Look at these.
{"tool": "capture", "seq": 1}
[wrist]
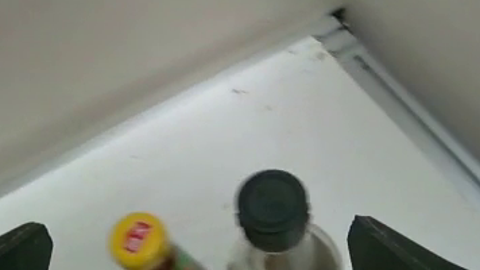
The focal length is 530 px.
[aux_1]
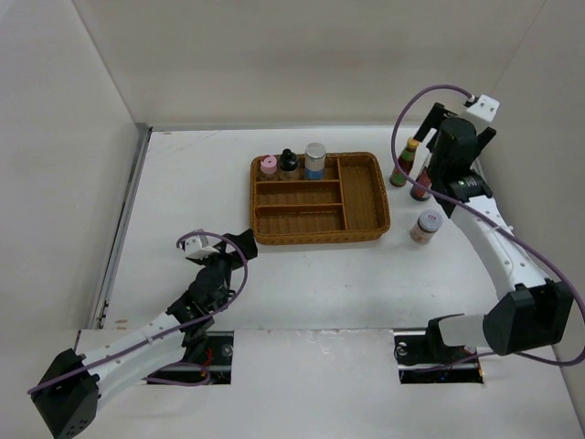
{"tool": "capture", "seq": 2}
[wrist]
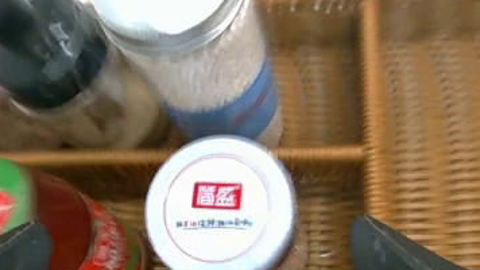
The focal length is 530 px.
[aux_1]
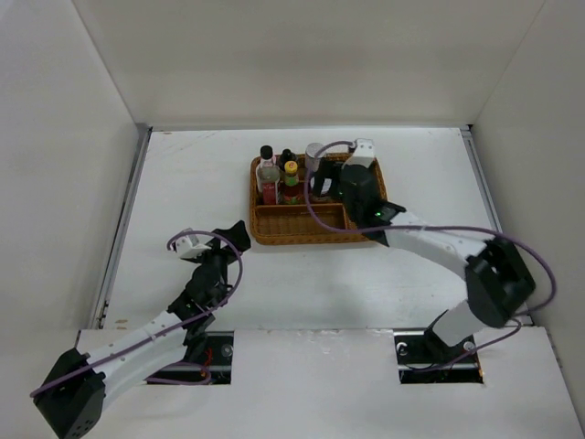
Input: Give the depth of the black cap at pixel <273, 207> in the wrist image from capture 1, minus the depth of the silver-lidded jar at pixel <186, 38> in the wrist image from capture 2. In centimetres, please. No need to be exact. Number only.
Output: 3
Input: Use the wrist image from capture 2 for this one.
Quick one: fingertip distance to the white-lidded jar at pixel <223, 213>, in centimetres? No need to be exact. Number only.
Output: 7
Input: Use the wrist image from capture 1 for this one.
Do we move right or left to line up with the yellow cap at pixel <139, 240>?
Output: left
